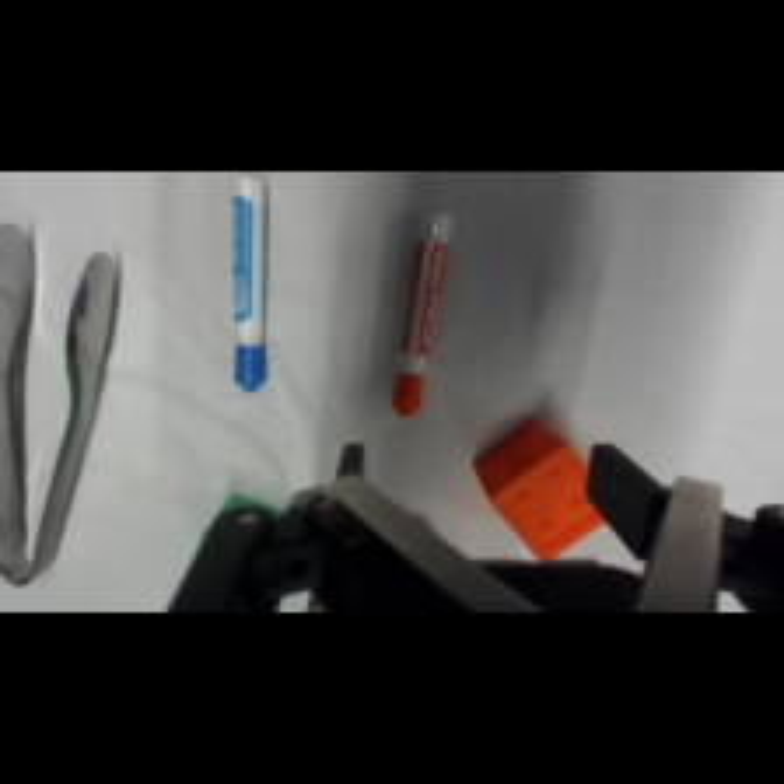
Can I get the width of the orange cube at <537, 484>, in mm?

roughly 55 mm

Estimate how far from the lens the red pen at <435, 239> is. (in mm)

Roughly 247 mm.

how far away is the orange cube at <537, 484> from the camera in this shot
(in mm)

It's 248 mm away.

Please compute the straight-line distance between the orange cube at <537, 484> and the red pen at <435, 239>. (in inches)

~6.1 in

